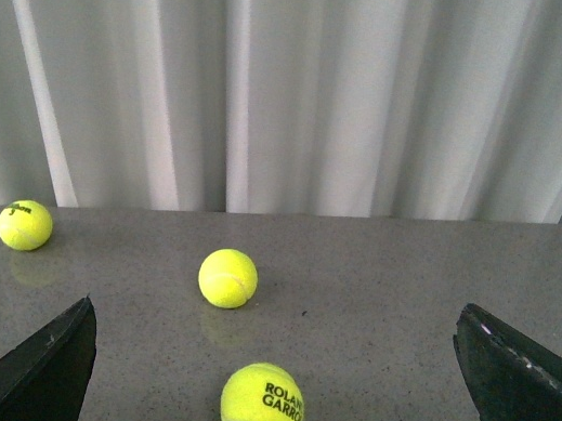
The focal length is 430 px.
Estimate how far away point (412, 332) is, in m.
0.477
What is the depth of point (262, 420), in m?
0.326
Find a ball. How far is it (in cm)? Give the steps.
Position in the image: (262, 406)
Edge pixels: (221, 408), (303, 408)
Apparent size = 303 - 221 = 82 px
True size: about 6.6 cm
Distance from the camera = focal length * true size / apparent size = 430 * 6.6 / 82 = 34.6 cm
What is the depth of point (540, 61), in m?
0.591
